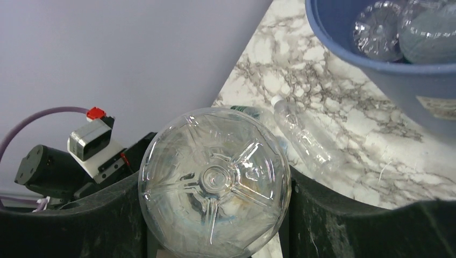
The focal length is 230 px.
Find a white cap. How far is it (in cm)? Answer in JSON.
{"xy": [277, 98], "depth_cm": 53.4}
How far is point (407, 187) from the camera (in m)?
0.35
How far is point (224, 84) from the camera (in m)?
0.82
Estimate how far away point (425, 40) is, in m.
0.17
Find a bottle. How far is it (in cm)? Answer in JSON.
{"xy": [320, 154], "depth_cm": 46.3}
